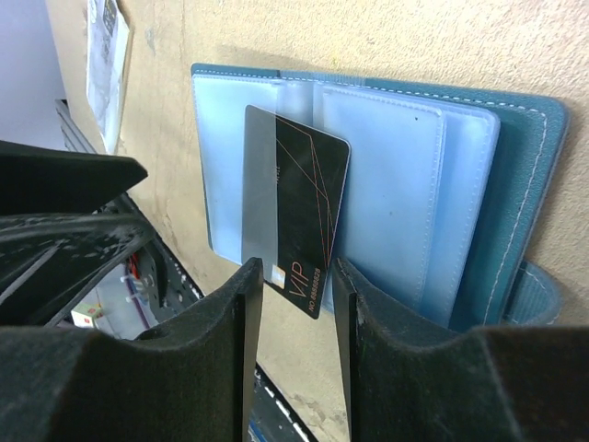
What depth would a depth sensor at the camera report for the surface at (186, 185)?

about 10.5 inches

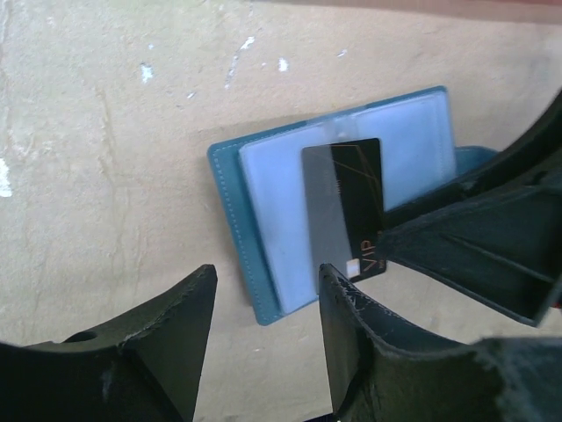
What depth would a depth sensor at the camera report for the surface at (224, 381)?

about 8.3 inches

